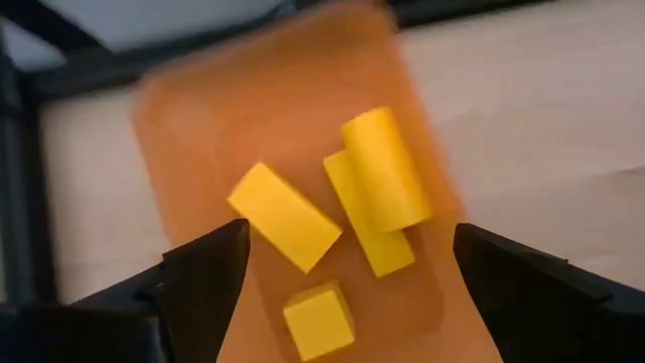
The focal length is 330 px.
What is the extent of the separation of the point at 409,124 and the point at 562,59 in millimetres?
100

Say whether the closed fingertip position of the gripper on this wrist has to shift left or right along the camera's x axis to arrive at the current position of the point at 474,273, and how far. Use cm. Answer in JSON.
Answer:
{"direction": "right", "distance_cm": 3.4}

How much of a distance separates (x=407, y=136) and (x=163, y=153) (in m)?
0.16

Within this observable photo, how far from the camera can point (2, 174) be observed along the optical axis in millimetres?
200

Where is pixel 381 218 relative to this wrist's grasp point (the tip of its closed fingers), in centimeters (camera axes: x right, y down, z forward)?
(1.6, -0.3, 4.5)

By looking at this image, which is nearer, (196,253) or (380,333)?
(196,253)

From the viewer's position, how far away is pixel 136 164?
0.21 m

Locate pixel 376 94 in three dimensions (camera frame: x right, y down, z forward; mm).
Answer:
(32, -56, 204)

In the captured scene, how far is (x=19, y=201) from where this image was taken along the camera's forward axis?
0.20 meters

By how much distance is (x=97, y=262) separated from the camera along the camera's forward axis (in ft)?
0.70

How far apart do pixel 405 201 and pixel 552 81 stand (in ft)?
0.43

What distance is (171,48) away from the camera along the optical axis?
0.20 meters

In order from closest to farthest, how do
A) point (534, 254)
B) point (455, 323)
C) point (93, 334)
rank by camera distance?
point (93, 334)
point (534, 254)
point (455, 323)

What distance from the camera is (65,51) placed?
22.5cm

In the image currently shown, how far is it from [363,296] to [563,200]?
13.2 centimetres

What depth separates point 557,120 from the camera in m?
0.19

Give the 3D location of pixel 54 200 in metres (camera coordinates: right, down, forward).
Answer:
(-0.182, 0.011, 0.218)

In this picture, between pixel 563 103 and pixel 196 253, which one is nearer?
pixel 196 253

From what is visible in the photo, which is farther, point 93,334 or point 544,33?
point 544,33

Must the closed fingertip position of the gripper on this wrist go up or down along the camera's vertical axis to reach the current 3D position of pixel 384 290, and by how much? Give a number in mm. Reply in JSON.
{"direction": "down", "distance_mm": 45}

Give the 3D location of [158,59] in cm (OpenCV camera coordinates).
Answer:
(-10.6, -7.9, 20.6)

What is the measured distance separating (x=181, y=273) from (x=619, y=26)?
26.8 cm

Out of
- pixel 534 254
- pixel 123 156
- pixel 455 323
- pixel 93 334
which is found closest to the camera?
pixel 93 334

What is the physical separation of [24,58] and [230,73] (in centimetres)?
13.2

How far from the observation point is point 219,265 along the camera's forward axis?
82mm

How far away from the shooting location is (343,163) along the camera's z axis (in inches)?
6.68

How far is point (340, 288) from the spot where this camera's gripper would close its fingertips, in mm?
91
